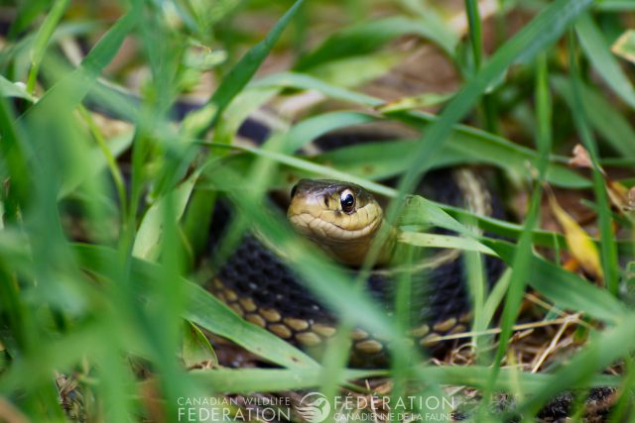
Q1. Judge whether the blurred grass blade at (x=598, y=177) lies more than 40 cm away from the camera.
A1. No.

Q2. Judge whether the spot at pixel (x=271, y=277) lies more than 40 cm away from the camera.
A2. No.

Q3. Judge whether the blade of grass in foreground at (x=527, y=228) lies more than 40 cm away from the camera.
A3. No.

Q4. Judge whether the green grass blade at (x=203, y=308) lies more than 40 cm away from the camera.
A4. No.

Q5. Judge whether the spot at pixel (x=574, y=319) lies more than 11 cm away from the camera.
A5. Yes.

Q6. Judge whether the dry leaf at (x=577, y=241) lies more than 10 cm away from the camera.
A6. Yes.

